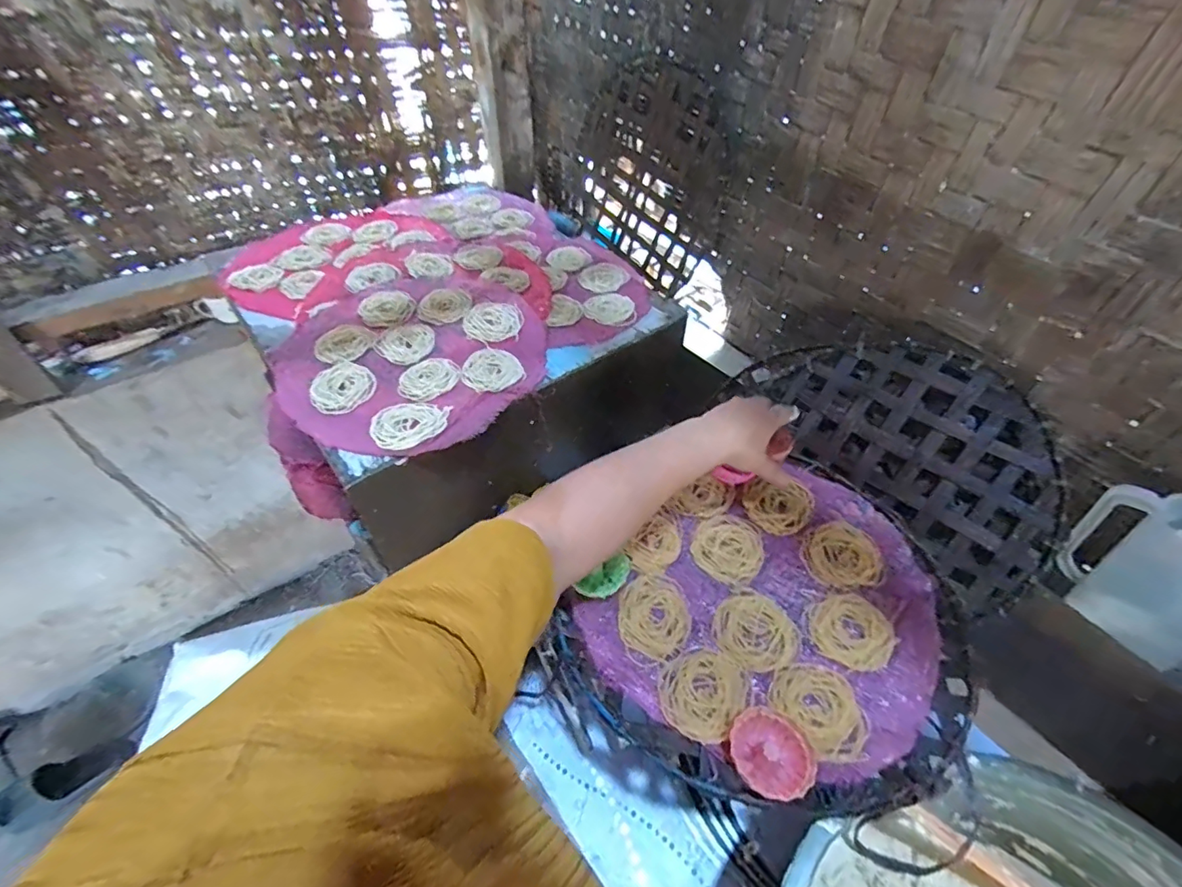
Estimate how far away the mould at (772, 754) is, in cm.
39.2
